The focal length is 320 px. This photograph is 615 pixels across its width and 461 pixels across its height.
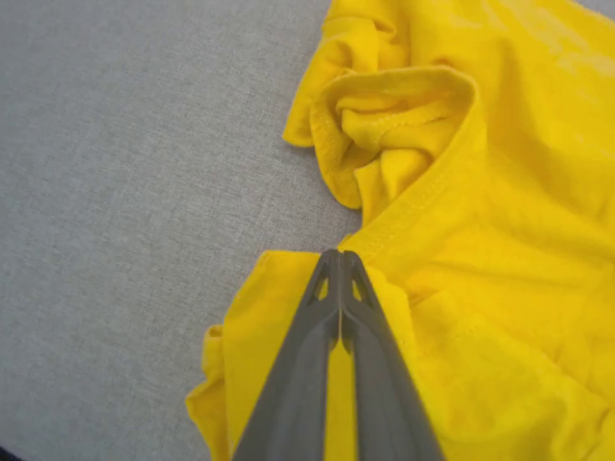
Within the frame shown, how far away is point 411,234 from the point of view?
0.352ft

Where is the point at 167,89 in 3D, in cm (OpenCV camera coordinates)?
(-7.7, -7.8, 17.7)

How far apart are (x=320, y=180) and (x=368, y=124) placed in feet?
0.142

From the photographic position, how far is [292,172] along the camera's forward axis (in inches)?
6.16

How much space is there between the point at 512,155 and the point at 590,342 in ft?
0.282

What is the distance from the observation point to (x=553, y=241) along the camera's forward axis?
0.122m

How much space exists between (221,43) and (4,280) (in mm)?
170

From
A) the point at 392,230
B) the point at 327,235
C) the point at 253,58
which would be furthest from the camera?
the point at 253,58

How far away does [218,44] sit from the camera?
183 millimetres

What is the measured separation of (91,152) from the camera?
17.2cm

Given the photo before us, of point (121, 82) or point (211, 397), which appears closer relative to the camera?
point (211, 397)

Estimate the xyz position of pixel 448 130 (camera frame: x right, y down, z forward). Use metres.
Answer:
(0.049, -0.035, 0.106)

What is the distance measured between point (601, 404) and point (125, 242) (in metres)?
0.217

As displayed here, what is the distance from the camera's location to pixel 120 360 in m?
0.150

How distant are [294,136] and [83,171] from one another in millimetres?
114

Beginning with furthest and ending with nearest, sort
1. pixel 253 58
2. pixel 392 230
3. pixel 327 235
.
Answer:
pixel 253 58, pixel 327 235, pixel 392 230

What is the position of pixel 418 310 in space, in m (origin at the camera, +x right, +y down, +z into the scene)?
(0.044, 0.031, 0.121)

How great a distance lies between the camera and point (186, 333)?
148 millimetres

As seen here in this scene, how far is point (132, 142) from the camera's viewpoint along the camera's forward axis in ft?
0.560

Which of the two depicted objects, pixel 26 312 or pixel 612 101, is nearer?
pixel 612 101

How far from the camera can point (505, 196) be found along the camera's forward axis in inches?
4.96

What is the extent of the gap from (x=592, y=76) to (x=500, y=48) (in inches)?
1.78

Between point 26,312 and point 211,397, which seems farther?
point 26,312
